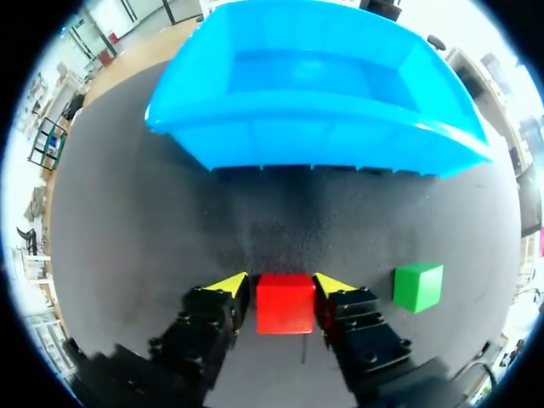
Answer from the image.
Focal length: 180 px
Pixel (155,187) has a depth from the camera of 12 cm.
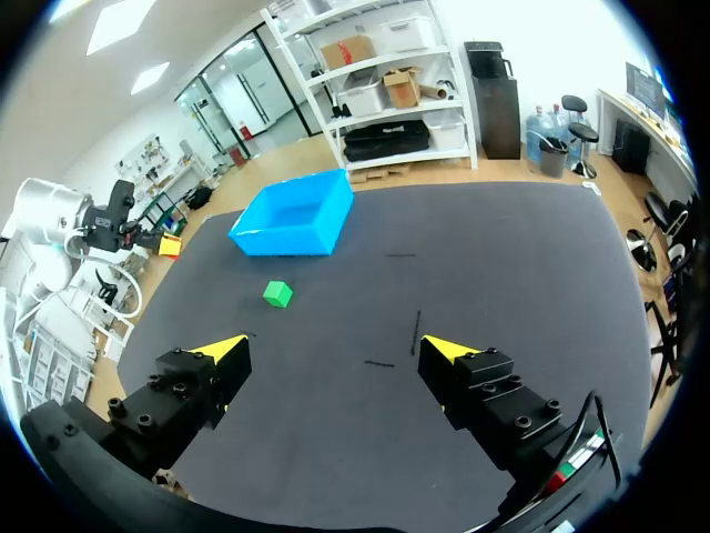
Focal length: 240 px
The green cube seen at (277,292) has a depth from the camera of 35 cm.
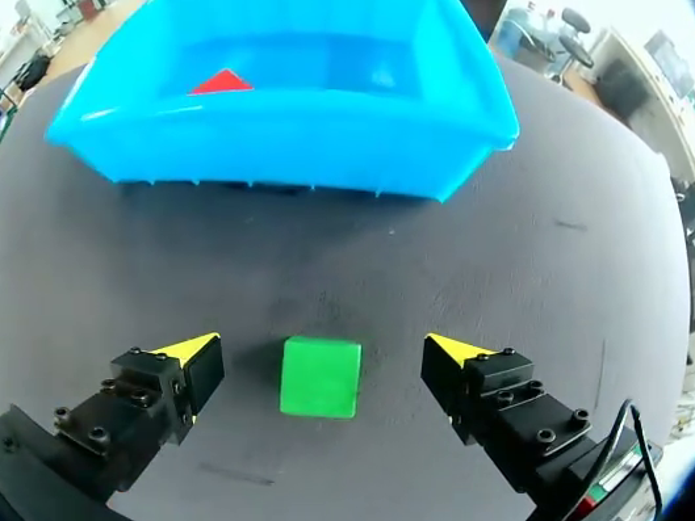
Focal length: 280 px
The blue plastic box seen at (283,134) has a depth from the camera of 10 cm.
